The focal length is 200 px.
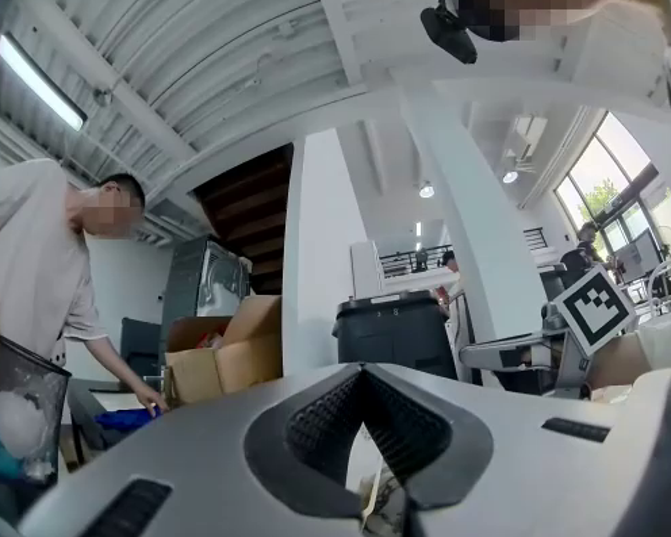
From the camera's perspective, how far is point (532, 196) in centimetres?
529.9

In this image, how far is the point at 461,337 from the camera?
106.5 cm

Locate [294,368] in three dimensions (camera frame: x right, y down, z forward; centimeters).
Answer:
(-20.5, 47.5, 92.9)

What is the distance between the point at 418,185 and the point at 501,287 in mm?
6821

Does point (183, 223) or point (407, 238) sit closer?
point (183, 223)

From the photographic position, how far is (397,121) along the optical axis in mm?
4276

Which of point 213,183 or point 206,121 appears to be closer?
point 206,121

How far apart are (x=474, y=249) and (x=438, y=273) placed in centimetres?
647.5

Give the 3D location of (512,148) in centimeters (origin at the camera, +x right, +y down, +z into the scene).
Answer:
(512.0, -362.3, 411.1)

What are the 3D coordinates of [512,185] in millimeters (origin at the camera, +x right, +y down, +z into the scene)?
(6547, -3134, 5602)

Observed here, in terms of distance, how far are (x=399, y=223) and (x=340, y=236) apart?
5.329 m

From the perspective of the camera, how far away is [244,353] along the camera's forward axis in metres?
0.936

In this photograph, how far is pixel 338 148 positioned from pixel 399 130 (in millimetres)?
2957

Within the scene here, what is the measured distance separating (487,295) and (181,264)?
6.936 feet

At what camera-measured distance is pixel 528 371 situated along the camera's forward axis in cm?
15.2

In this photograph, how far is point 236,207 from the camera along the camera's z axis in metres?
2.259

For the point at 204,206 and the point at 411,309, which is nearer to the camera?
the point at 411,309

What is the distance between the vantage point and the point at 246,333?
3.126 ft

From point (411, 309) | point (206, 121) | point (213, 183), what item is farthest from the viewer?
point (213, 183)

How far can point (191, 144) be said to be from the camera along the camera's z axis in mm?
1685

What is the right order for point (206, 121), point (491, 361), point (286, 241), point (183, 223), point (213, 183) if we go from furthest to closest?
point (183, 223) > point (213, 183) > point (206, 121) > point (286, 241) > point (491, 361)

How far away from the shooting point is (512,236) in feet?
1.777

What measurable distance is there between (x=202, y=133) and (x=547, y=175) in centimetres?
889.5
